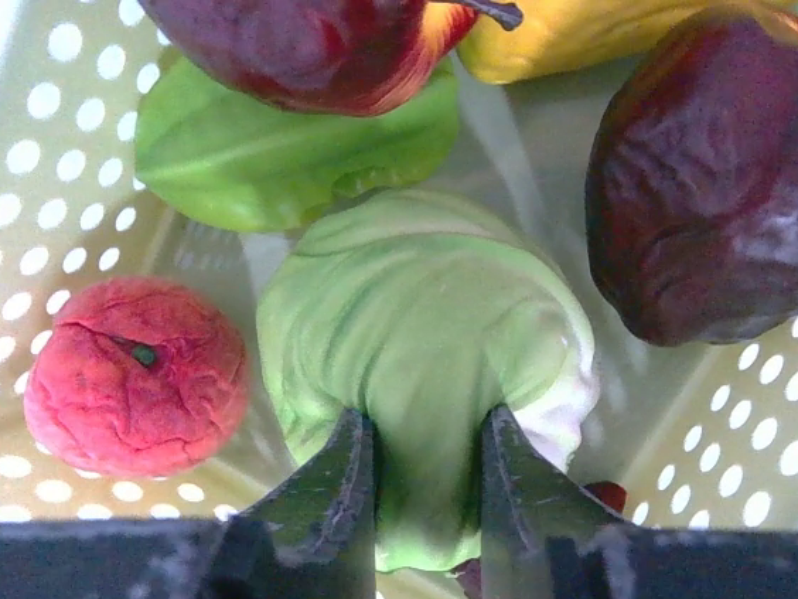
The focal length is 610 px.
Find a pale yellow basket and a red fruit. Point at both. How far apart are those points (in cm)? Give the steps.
Pale yellow basket: at (729, 425), depth ≈ 17.1 cm
Red fruit: at (137, 381), depth ≈ 16.9 cm
Difference across the image ≈ 16.6 cm
Depth difference = 17.1 - 16.9 = 0.2 cm
Distance = √(difference across the image² + depth difference²) = √(16.6² + 0.2²) = 16.6 cm
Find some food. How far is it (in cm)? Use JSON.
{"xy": [759, 156], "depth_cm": 12.9}
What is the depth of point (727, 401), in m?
0.179
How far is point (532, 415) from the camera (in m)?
0.136
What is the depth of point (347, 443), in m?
0.110
